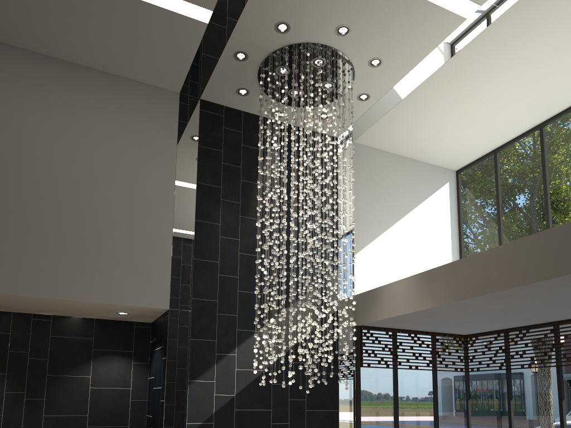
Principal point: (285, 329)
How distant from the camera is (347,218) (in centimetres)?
784

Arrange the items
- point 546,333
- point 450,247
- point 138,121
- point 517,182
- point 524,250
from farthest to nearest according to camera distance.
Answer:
point 450,247 → point 517,182 → point 546,333 → point 138,121 → point 524,250

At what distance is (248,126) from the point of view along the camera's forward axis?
7.27m

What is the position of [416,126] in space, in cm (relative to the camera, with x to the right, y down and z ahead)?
(207, -322, 762)

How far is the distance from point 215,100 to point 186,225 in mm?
1971

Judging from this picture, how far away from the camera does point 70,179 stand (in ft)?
19.9

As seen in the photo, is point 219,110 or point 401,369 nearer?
point 219,110

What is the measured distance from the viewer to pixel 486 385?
808cm

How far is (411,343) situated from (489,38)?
4337mm

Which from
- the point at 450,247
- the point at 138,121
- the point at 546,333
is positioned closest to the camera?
the point at 138,121

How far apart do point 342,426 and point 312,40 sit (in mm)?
5220

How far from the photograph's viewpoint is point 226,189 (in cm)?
697

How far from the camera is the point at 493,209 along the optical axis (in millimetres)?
8224

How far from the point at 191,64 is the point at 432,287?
14.0ft

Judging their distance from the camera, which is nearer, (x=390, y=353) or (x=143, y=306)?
(x=143, y=306)

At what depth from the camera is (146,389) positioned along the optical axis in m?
7.38

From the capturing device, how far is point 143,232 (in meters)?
6.37

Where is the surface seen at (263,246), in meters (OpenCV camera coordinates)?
(-0.29, -1.11, 6.41)

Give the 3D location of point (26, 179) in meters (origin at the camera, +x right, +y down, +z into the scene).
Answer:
(-3.15, -1.83, 5.84)

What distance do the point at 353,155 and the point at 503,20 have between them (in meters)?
2.97

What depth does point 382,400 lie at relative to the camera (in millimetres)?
7671

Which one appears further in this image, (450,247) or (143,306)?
(450,247)

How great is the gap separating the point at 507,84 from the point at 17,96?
639cm
